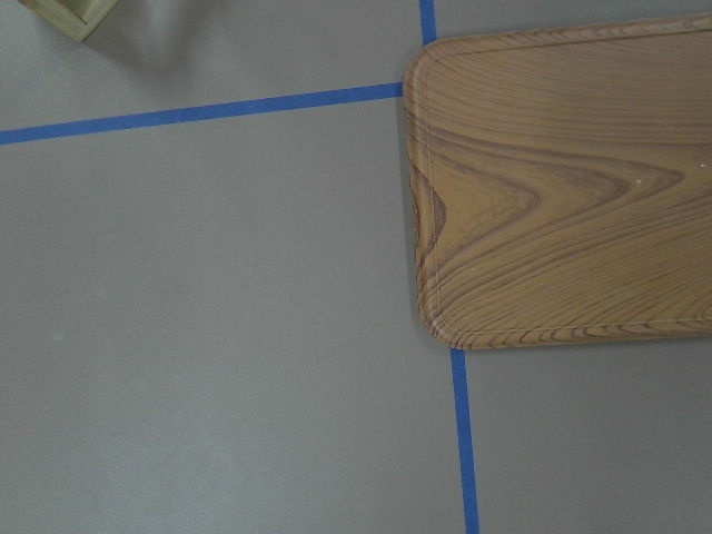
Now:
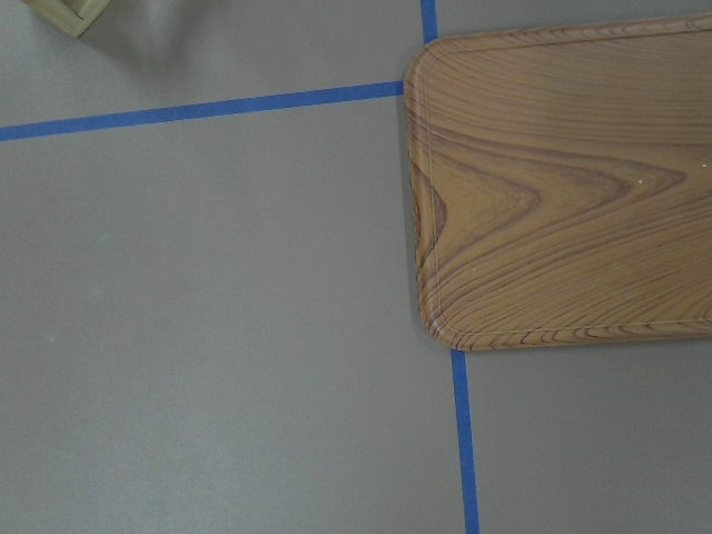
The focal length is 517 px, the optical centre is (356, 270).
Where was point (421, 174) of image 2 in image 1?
[420, 174]
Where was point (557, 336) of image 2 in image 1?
[556, 335]
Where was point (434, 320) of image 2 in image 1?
[433, 320]
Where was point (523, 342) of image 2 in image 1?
[522, 341]
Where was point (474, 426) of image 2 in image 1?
[474, 424]
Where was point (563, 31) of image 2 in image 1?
[561, 32]
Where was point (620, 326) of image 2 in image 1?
[618, 325]
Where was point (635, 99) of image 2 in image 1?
[634, 99]
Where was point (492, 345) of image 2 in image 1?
[491, 344]
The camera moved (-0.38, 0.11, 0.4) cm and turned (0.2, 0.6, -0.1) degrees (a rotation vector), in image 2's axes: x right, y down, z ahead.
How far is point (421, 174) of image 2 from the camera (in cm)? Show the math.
Same point in image 1: (420, 174)
Lens distortion: small
With the camera's turn undone = (420, 174) rotated by (-0.2, -0.6, 0.1) degrees = (415, 176)
Disparity in x = 415 - 421 = -6 px, too small to triangulate
Depth ≈ 36.0 cm
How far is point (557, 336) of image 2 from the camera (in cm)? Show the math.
Same point in image 1: (556, 335)
Lens distortion: small
With the camera's turn undone = (556, 335) rotated by (-0.2, -0.6, 0.1) degrees = (550, 337)
Disparity in x = 550 - 557 = -7 px, too small to triangulate
Depth ≈ 36.0 cm
